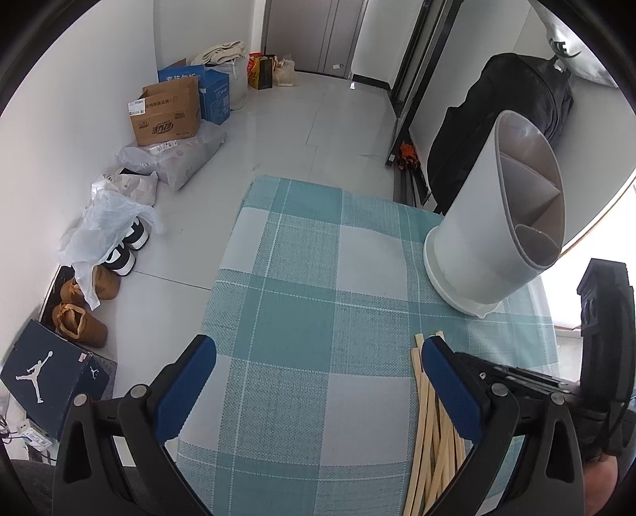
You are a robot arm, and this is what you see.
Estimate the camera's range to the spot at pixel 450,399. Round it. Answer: 3 inches
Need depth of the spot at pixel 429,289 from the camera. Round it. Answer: 9 inches
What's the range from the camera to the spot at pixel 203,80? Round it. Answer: 29 inches
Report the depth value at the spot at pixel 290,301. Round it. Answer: 8 inches
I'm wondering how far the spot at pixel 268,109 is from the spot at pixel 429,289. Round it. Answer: 56 inches
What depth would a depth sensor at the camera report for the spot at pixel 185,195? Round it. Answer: 30 inches
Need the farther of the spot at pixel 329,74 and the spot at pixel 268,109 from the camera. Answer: The spot at pixel 329,74
